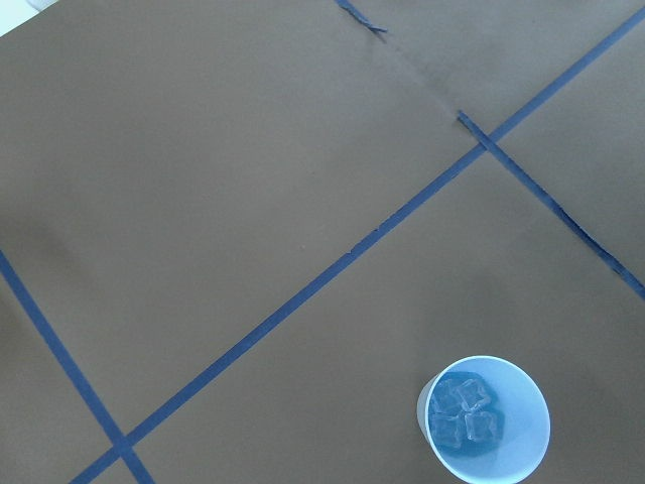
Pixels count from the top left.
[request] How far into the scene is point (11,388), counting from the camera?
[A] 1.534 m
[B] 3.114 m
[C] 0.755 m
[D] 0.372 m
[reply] D
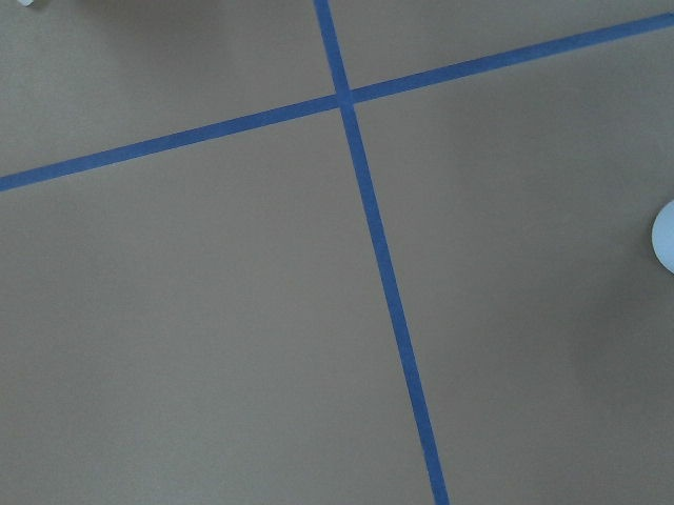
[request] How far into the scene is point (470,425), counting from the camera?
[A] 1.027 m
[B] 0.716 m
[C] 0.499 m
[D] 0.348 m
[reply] D
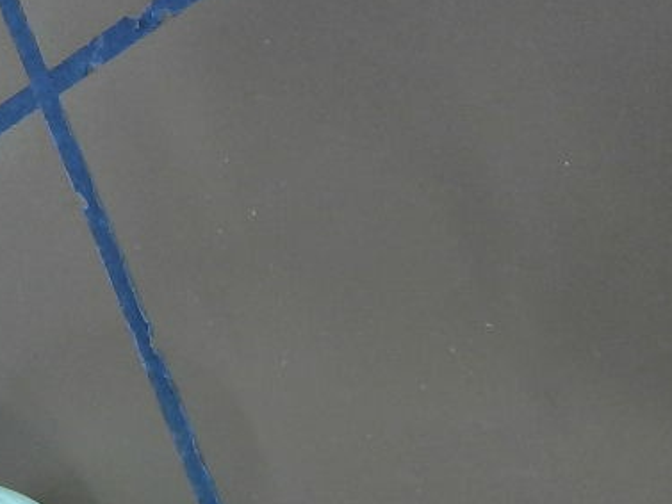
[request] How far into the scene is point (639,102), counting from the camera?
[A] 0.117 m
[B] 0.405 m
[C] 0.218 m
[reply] C
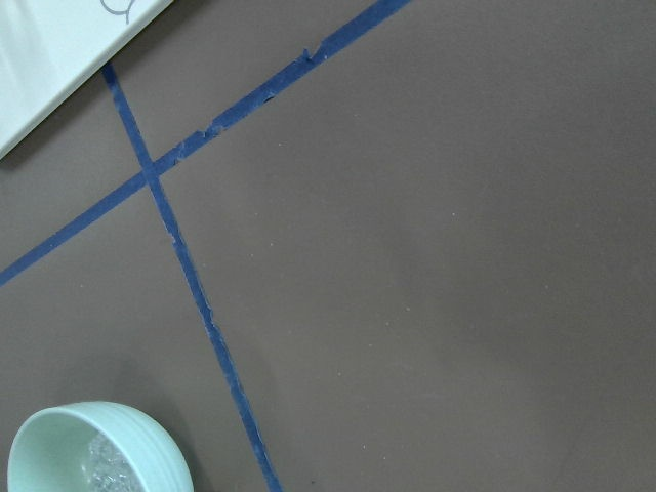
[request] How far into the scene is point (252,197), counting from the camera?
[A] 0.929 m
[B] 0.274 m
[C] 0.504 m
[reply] B
